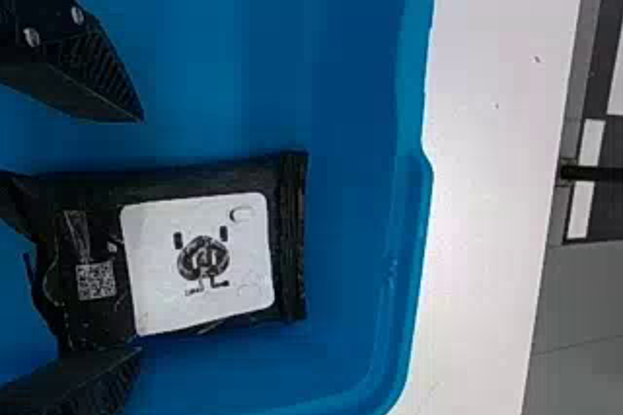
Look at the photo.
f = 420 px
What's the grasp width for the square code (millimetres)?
Approx. 13 mm
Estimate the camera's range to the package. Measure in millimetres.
Approx. 167 mm
